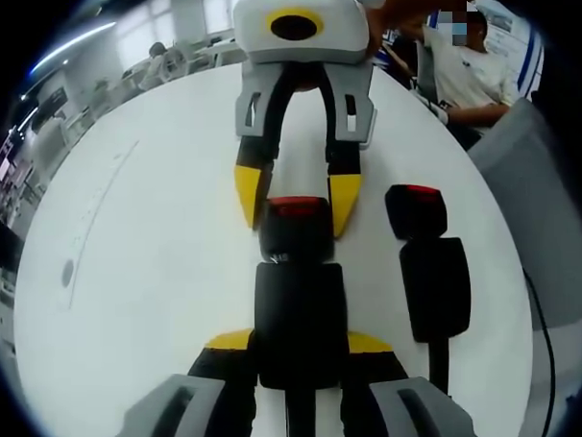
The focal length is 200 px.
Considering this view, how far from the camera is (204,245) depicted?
154mm

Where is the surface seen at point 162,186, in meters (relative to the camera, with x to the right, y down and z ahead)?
(-0.143, -0.039, 0.195)

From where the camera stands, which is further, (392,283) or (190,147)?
(190,147)

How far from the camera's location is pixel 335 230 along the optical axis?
0.149 m

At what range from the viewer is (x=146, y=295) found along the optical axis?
0.423 feet

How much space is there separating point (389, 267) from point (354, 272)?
0.097 feet

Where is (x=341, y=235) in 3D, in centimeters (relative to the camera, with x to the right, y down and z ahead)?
(4.0, 1.3, 15.8)

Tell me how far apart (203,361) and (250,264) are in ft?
0.275

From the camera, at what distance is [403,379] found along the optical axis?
49mm

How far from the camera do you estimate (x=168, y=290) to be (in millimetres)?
132

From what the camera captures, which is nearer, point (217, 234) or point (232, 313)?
point (232, 313)

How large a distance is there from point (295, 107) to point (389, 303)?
0.947ft

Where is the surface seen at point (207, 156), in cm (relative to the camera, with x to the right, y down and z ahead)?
(-9.7, -7.5, 21.9)

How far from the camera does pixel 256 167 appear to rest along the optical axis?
0.144 meters

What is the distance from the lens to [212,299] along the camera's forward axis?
13.0 cm

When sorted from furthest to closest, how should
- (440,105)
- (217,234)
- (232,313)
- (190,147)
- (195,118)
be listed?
(440,105)
(195,118)
(190,147)
(217,234)
(232,313)

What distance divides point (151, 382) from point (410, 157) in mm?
354

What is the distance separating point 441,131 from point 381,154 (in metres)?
0.198

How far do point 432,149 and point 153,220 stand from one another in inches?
14.35

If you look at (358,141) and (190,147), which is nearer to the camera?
(358,141)

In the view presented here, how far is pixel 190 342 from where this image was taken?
0.112 meters

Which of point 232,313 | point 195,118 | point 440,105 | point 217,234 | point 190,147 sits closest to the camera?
point 232,313

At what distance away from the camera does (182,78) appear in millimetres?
492
